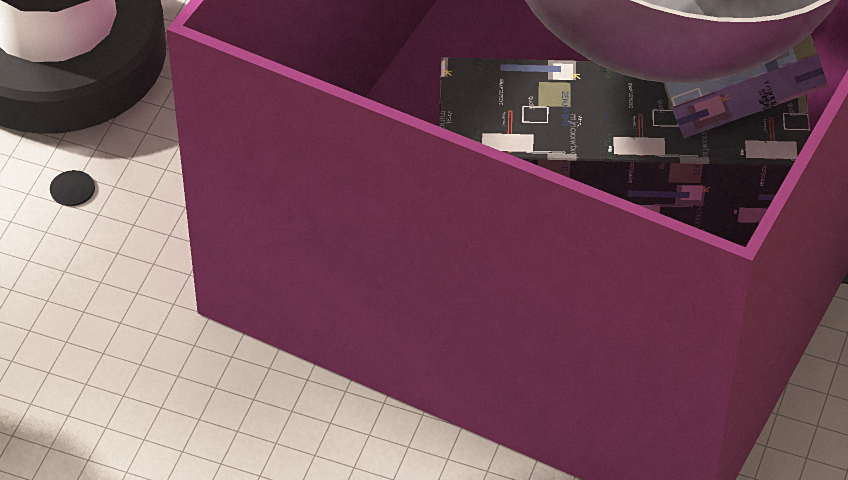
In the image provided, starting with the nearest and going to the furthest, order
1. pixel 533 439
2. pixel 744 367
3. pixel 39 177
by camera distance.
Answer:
1. pixel 744 367
2. pixel 533 439
3. pixel 39 177

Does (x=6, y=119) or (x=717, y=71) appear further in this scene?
(x=6, y=119)

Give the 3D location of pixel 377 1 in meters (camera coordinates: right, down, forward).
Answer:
(-0.026, -0.134, 1.407)

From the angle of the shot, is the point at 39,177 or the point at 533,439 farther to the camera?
the point at 39,177

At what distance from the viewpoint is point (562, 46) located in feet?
4.835

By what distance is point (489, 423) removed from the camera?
1.288m

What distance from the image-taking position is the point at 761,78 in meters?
1.308

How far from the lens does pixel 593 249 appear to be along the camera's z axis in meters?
1.142

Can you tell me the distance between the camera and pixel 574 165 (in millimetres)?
1331

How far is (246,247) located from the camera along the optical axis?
1281 mm

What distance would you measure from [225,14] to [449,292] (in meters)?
0.175

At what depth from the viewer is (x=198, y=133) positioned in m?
1.229

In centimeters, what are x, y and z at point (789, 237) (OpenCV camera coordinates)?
(16.9, -0.1, 115.8)

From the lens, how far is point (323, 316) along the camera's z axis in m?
1.292

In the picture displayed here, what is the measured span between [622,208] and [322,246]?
0.639 feet

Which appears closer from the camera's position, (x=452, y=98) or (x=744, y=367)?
(x=744, y=367)

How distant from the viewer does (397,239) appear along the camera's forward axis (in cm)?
121.1

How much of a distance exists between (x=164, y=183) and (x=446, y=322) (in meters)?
0.243

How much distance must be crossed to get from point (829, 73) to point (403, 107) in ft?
0.822

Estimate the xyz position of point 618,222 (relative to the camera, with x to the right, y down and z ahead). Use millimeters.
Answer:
(87, -8, 1119)

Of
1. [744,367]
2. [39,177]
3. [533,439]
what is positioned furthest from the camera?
[39,177]

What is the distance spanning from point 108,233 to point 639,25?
1.148 ft

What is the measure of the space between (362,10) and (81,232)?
0.653 ft
